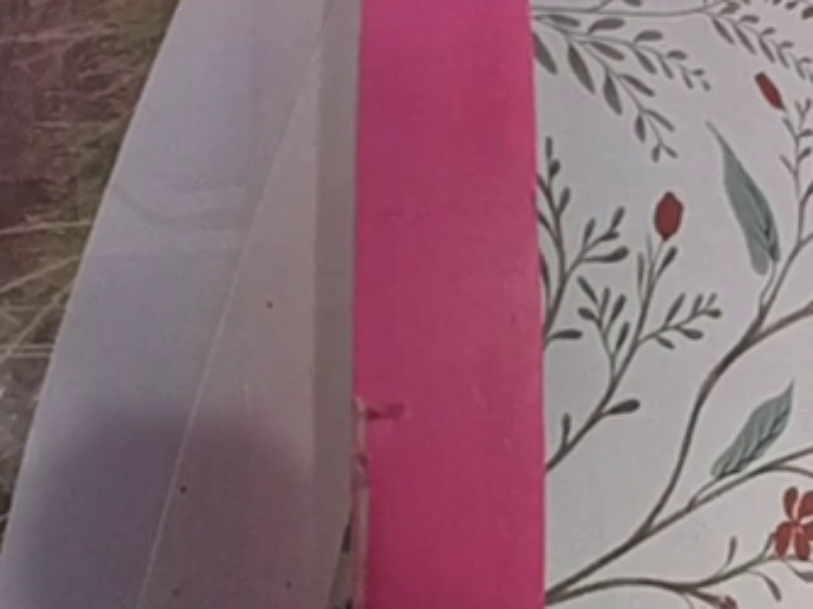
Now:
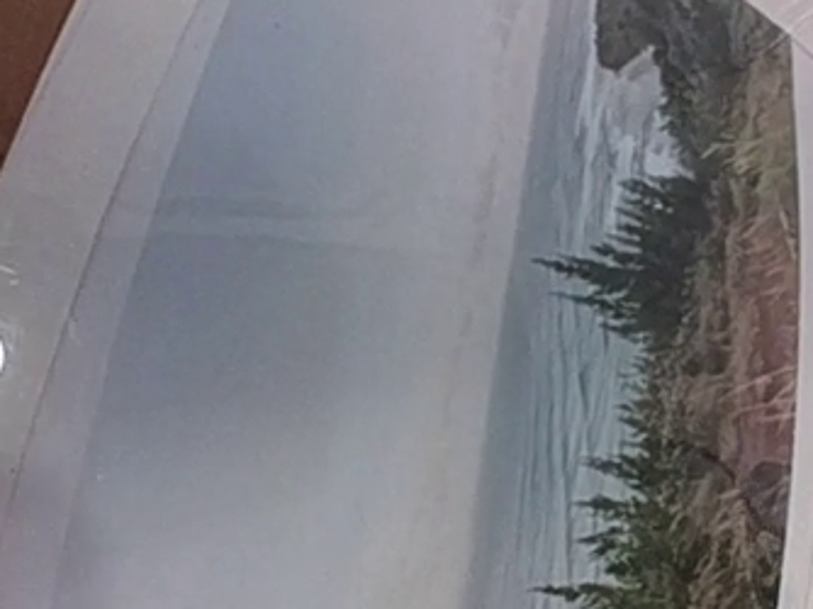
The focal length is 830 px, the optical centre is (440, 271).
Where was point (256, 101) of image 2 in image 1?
out of view
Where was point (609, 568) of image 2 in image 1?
out of view
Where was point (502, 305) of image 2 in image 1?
out of view
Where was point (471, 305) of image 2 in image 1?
out of view
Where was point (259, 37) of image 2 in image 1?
out of view
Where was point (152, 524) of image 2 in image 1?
out of view
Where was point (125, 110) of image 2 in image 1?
out of view
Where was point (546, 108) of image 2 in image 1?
out of view
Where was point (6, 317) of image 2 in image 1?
out of view
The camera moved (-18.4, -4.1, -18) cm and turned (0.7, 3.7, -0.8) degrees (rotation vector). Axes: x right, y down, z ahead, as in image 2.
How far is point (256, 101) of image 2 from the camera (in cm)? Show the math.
Match in image 1: out of view, so can't triangulate
Depth by eye ≈ 20.8 cm
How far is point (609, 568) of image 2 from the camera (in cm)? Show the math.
Match in image 1: out of view, so can't triangulate
Depth by eye ≈ 22.3 cm
